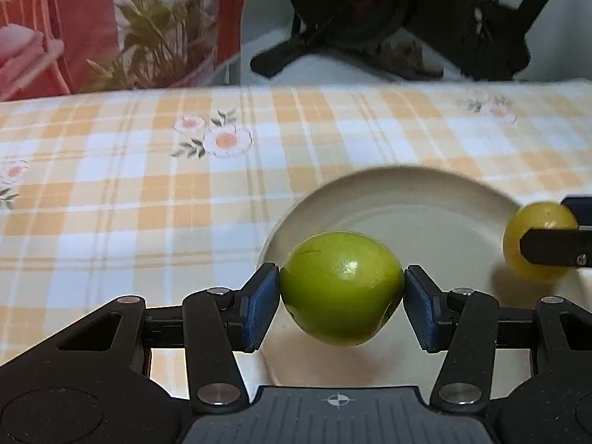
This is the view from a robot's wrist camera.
Say the depth of the green fruit located at column 340, row 280.
129 millimetres.

Judging from the image, how far is the yellow fruit located at column 546, row 214 from the green fruit located at column 340, row 280?
131 millimetres.

Would the green fruit located at column 340, row 280 go between two walls 53 millimetres apart?
Yes.

